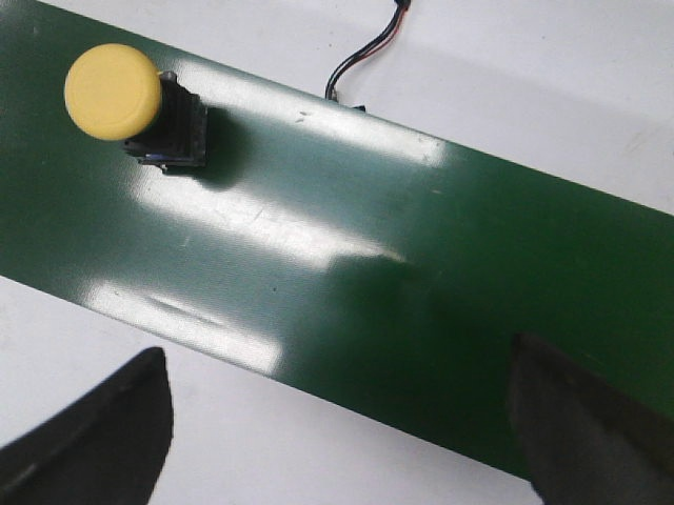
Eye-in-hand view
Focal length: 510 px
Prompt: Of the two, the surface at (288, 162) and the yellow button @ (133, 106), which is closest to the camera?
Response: The yellow button @ (133, 106).

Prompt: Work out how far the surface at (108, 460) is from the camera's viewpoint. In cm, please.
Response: Roughly 8.7cm.

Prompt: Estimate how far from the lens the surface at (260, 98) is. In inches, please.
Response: Roughly 10.6in.

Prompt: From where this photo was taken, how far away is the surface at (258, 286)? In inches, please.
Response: Roughly 10.4in.

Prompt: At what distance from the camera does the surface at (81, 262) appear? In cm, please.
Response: Roughly 26.8cm.

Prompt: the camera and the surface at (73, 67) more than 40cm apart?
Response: No.

